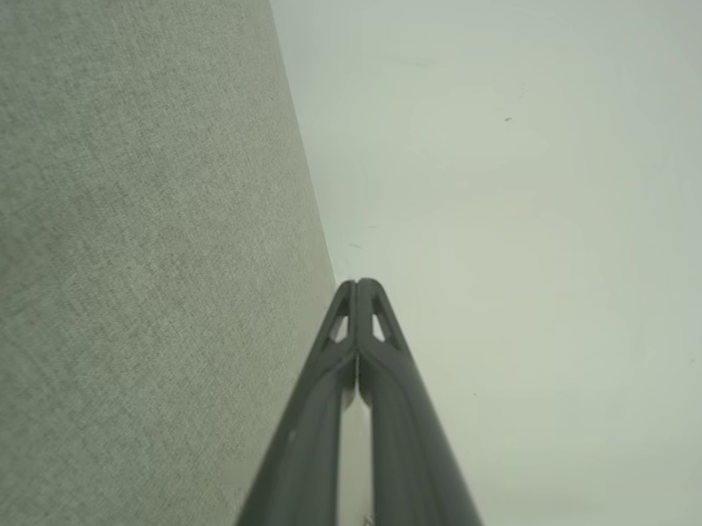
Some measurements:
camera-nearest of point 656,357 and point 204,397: point 204,397
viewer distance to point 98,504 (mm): 158
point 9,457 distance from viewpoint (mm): 129
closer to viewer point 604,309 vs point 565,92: point 565,92
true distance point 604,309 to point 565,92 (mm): 358
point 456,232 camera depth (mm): 617
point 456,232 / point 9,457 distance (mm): 579
